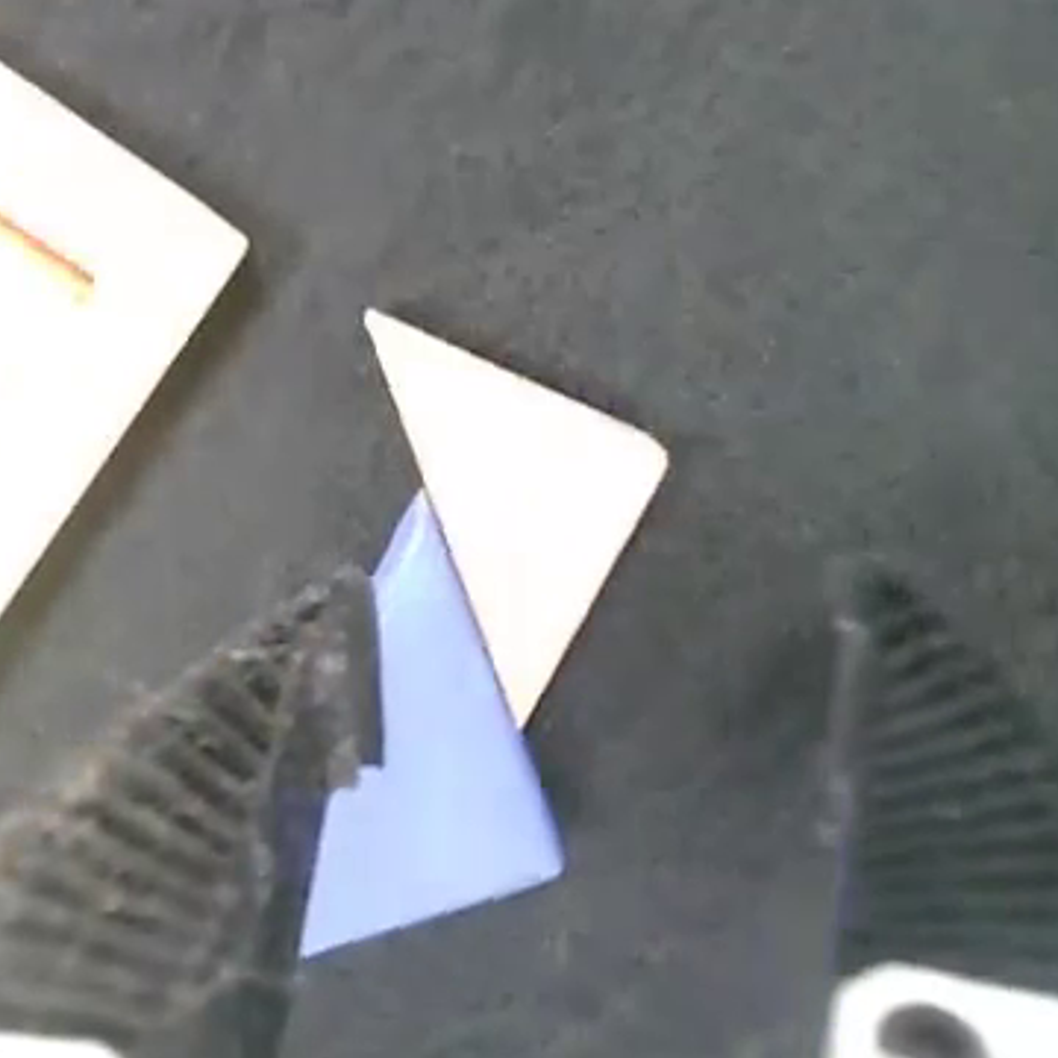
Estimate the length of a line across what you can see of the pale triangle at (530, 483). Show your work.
Actual size ≈ 2.4 cm
Edges: (439, 519), (650, 438)
Size in pixels = √((650 - 439)² + (519 - 438)²) = 226 px
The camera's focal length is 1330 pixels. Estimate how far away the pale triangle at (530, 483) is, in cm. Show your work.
Distance from the camera = focal length × actual size / size in pixels = 1330 × 2.4 / 226 = 14.1 cm
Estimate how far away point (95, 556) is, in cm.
14.8
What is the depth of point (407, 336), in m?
0.139
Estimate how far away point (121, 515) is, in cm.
14.6
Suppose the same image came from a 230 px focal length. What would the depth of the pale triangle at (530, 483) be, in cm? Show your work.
Distance from the camera = focal length × actual size / size in pixels = 230 × 2.4 / 226 = 2.4 cm
